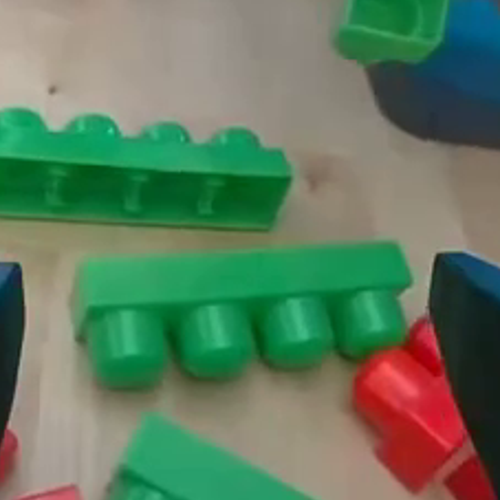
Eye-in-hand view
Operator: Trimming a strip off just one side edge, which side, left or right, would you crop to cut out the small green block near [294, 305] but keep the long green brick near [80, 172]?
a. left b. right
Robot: b. right
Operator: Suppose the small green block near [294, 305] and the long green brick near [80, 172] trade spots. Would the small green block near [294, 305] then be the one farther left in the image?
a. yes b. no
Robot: a. yes
